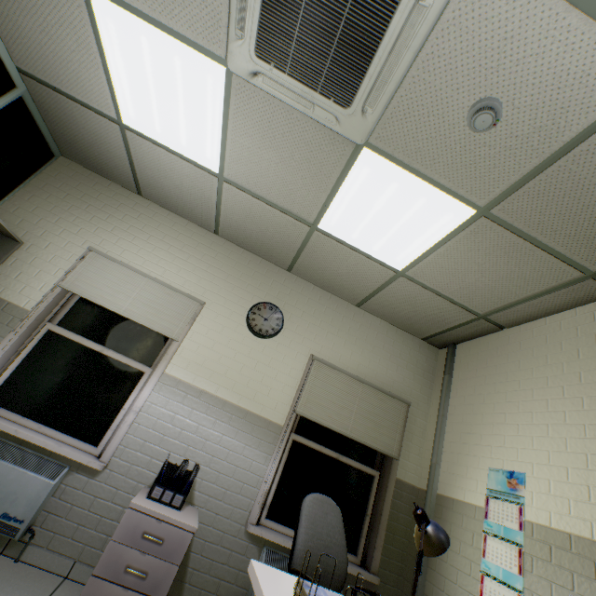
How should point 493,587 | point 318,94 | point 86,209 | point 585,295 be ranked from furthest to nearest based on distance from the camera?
point 86,209
point 585,295
point 493,587
point 318,94

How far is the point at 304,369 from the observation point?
341 centimetres

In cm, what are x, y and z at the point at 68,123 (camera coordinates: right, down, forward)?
(-231, -175, 299)

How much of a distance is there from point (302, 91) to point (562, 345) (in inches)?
113

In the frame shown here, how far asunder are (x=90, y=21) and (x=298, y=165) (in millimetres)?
1689

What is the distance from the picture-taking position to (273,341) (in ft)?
11.2

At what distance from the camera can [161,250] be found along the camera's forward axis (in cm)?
345

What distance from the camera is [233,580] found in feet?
8.34

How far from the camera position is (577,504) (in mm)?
1944

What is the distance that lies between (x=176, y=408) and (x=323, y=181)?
2.50 m

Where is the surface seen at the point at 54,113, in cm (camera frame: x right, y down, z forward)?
(-241, -183, 295)

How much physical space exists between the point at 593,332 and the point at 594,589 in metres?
1.65

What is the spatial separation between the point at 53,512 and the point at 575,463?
3926mm

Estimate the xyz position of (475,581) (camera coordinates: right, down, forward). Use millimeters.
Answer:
(1365, 2182, 2293)

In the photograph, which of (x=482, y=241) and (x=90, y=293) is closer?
(x=482, y=241)

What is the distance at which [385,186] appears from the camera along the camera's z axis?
89.4 inches

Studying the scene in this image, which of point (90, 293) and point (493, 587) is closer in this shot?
point (493, 587)

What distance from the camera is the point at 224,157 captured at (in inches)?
104

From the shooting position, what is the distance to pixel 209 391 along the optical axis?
9.96ft

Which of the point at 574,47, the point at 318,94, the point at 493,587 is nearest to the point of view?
the point at 574,47

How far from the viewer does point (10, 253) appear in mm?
2809

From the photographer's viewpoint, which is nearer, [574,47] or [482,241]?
[574,47]

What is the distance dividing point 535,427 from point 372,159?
248 centimetres
